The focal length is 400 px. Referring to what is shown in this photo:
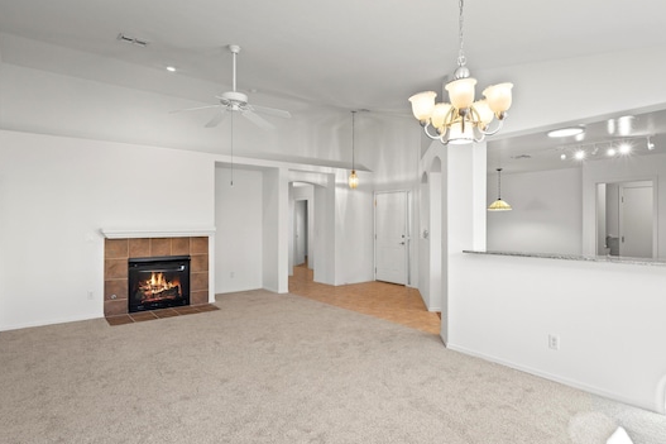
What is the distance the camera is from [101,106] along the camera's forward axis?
5.94 m

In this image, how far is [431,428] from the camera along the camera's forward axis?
8.76ft

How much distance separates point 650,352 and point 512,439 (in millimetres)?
1363

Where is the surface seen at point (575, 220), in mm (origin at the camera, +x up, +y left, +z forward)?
(27, -4672, 7587)

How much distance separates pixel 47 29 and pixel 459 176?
4502mm

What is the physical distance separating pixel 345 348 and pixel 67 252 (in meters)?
4.04

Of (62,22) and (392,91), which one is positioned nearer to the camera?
(62,22)

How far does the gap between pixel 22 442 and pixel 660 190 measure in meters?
8.27

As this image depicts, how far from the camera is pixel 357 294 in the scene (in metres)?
7.49

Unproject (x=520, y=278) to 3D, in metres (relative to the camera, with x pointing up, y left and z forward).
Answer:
(-0.54, -1.79, 3.78)

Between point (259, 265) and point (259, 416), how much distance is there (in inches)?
207

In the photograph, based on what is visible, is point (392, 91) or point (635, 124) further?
point (392, 91)

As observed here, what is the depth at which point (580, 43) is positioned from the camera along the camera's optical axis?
10.5ft

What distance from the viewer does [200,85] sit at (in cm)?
583

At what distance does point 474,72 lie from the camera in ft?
13.6

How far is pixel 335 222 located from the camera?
838cm

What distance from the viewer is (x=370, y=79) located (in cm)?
501

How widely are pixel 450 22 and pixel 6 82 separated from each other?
5648 mm

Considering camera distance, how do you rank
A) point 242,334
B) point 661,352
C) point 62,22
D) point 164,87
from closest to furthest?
point 661,352, point 62,22, point 242,334, point 164,87

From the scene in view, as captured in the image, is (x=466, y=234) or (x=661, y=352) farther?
(x=466, y=234)

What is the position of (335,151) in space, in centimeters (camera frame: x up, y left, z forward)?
(153, -6, 854)

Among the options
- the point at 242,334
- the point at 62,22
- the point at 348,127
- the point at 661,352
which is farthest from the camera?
the point at 348,127

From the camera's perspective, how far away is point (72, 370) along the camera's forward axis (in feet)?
12.3
